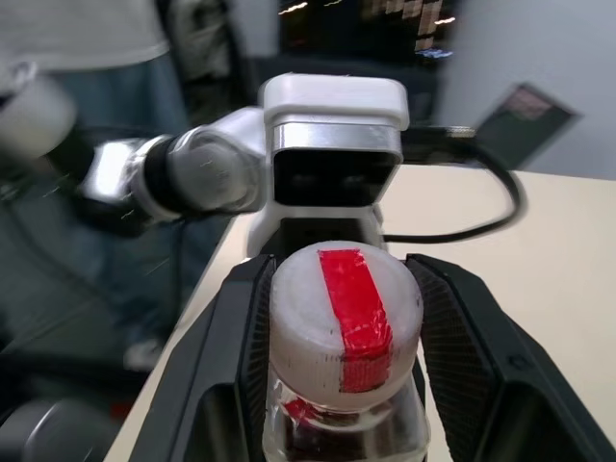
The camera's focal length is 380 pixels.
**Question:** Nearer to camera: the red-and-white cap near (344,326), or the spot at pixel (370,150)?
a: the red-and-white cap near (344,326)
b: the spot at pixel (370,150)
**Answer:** a

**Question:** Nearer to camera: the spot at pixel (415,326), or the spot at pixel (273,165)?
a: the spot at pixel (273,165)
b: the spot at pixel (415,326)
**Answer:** b

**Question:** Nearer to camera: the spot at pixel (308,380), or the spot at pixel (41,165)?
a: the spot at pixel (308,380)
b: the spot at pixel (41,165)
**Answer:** a

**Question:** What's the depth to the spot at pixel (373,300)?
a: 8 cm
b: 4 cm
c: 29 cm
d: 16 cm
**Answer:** a

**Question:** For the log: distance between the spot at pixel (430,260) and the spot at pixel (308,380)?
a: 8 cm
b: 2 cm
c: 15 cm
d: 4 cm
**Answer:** d

